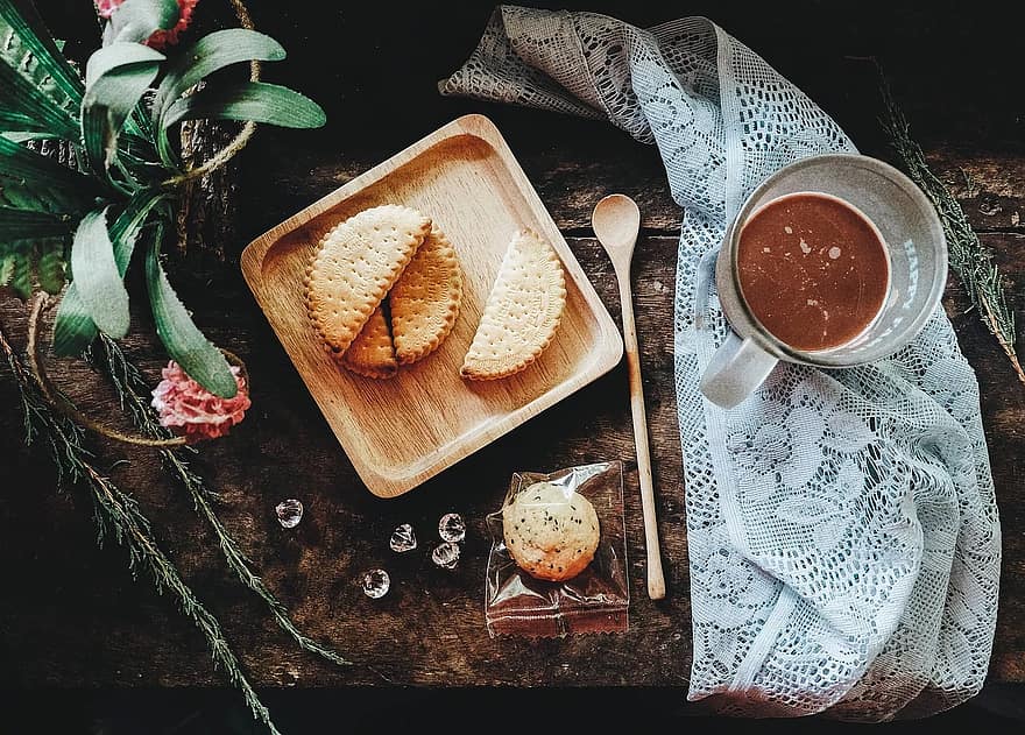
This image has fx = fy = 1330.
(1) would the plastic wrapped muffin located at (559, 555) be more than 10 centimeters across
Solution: no
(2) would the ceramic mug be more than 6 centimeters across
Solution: yes
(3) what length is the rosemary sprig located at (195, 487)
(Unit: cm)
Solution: 18.5
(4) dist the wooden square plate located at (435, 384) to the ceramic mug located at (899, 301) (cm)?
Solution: 21.1
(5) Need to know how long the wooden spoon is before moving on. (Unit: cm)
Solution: 18.8
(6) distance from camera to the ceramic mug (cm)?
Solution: 57.1
